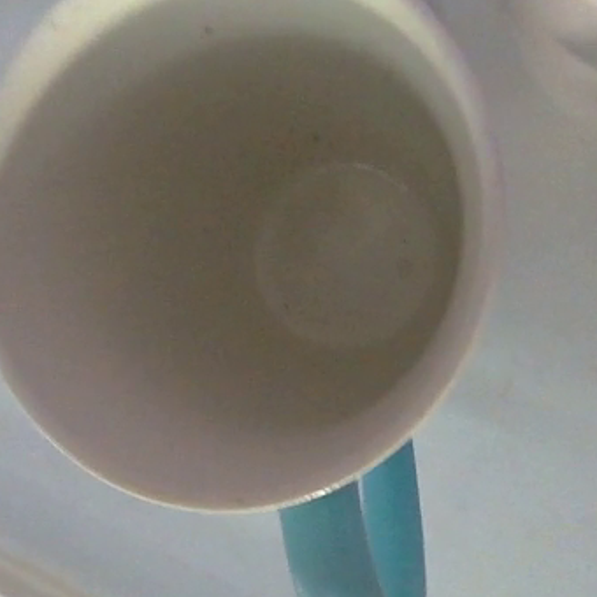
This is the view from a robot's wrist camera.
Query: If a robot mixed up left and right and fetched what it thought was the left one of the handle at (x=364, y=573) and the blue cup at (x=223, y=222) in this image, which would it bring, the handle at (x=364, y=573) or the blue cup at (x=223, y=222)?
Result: the handle
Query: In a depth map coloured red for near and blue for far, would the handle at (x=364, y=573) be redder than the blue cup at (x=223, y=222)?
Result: yes
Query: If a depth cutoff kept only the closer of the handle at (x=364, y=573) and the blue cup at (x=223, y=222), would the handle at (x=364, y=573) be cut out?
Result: no
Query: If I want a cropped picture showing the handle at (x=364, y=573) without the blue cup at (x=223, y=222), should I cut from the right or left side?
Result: left
